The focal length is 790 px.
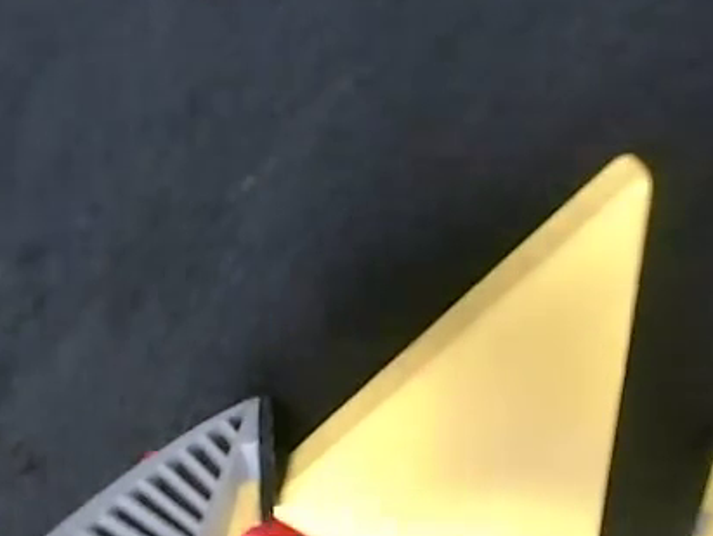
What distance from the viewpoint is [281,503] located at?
0.112 m

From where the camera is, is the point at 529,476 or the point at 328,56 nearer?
the point at 328,56

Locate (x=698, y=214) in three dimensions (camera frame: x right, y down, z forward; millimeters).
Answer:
(41, -6, 98)

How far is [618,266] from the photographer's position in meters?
0.099

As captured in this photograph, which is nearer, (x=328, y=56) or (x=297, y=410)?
(x=328, y=56)

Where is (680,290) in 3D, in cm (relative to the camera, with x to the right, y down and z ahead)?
(4.1, 0.3, 10.4)

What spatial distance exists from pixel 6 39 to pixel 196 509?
0.060 m

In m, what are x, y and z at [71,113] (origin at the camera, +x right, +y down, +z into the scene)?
(-0.033, -0.018, 0.092)

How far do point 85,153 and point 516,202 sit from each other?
2.06 inches

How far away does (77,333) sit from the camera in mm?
108

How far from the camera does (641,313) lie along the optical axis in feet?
0.345

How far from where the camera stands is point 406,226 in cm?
9.9

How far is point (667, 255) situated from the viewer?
0.332 ft

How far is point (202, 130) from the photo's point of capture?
0.093m

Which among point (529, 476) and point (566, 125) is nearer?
point (566, 125)

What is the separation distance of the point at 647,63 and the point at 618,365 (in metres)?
0.039

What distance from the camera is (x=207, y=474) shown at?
0.102 meters

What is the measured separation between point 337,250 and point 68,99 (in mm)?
37

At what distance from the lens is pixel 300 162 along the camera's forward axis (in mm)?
95

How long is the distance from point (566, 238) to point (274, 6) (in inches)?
1.71

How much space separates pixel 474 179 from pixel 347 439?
3.9 cm
